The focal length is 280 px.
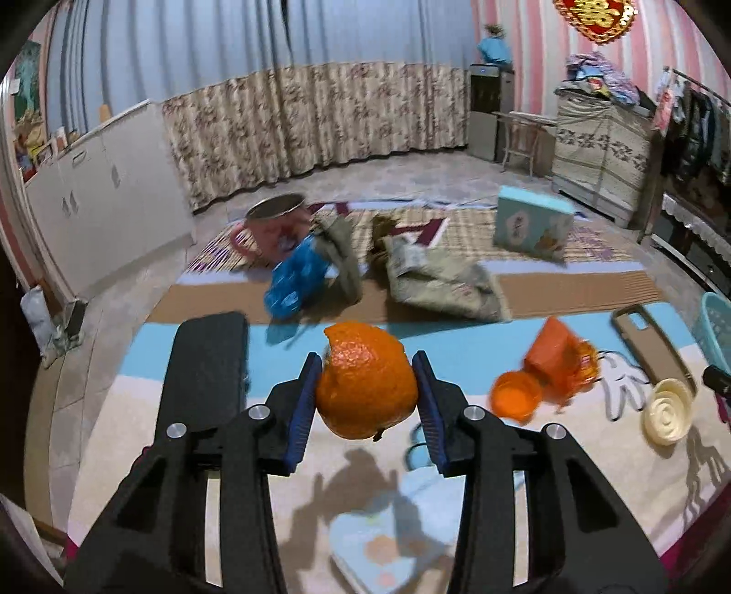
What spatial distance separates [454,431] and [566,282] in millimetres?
310

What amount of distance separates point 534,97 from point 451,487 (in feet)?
10.033

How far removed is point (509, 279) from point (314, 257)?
21.5 cm

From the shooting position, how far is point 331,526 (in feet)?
0.407

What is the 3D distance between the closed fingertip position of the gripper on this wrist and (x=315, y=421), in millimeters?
88

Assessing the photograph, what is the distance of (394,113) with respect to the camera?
2.238 m

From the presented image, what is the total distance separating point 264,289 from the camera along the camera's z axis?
0.306 m

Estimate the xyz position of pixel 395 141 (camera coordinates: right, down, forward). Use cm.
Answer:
(29.2, -142.9, 243.7)

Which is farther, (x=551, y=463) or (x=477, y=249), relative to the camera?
(x=477, y=249)

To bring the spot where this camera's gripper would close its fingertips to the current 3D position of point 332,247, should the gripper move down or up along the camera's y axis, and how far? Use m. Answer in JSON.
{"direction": "up", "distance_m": 0.072}

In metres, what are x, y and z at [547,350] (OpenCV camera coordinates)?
(0.143, 0.047, 0.186)

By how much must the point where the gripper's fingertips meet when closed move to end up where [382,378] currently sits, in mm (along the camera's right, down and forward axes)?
(6, -6, -39)

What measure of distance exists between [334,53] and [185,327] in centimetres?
242.4

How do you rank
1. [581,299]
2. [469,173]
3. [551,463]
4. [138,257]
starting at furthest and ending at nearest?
[469,173] → [138,257] → [581,299] → [551,463]

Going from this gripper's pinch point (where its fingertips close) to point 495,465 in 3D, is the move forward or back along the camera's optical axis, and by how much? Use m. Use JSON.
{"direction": "back", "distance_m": 0.079}

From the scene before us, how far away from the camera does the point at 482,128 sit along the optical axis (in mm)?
2320

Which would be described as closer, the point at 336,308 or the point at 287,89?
the point at 336,308

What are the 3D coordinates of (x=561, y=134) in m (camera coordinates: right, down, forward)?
(1.500, -1.195, 1.520)

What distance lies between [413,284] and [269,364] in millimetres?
143

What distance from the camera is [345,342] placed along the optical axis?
10.1cm

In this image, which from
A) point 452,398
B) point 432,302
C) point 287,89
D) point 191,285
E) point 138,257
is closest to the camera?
point 452,398

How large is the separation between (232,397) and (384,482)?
12.5 centimetres

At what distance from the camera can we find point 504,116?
1.953m

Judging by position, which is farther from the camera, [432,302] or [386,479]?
[432,302]

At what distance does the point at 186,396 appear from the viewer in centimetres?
18.2

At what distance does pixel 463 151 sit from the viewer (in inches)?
107.38

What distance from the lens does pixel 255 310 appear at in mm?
281
